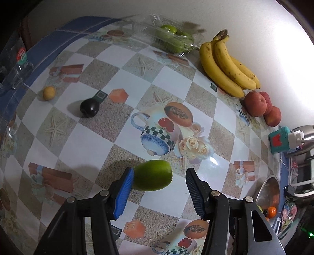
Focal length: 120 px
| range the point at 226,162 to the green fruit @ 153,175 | 15.4cm |
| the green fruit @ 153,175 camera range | 12.4cm |
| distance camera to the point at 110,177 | 14.3cm |
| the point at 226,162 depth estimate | 20.0cm |
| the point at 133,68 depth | 19.6cm |
